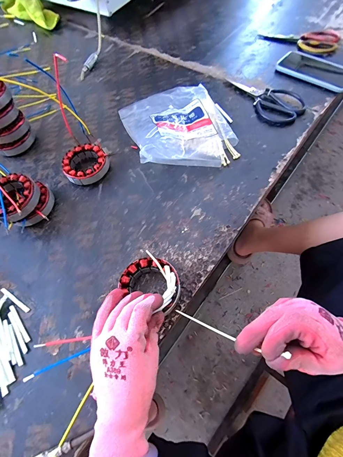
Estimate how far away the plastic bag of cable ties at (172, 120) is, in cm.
49.2
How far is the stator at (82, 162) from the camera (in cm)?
48.1
